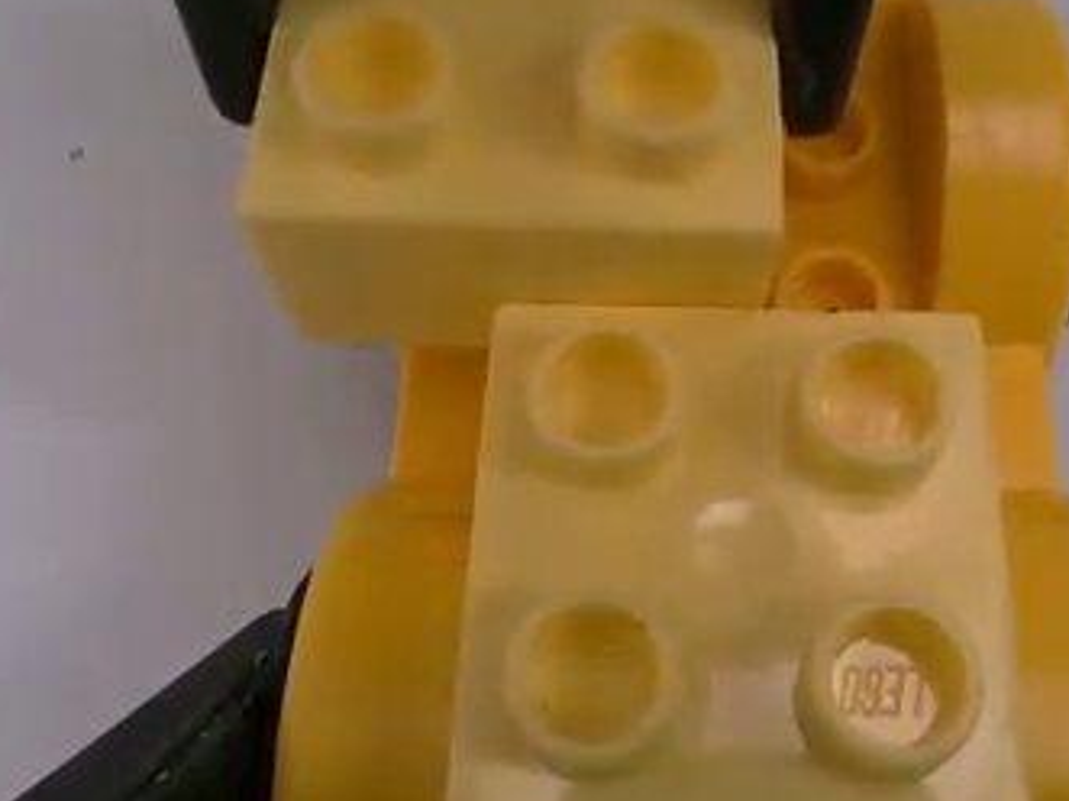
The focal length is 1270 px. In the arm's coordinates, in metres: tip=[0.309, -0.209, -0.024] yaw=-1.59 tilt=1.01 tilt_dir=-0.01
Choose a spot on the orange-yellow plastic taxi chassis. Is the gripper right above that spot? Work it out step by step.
Orange-yellow plastic taxi chassis: pixel (392, 738)
Going straight down, the gripper lands at: (715, 689)
Error right in the picture ≈ -0.019 m
Error up in the picture ≈ -0.007 m
Picture right, in the arm's axes = (cos(yaw), sin(yaw)) = (cos(-1.59), sin(-1.59)) = (-0.019, -1.000)
Picture up, in the arm's axes = (-sin(yaw), cos(yaw)) = (1.000, -0.019)
Move = error right · picture right + error up · picture up = -0.019 · (-0.019, -1.000) + (-0.007) · (1.000, -0.019) = (-0.007, 0.019) m
Goal = tip + move = (0.309, -0.209) + (-0.007, 0.019) = (0.302, -0.190) m
Distance to move = √((-0.007)² + 0.019²) = 0.02025 m
Lined up (within 0.02 m)? 0.02025 ≥ 0.02, so no
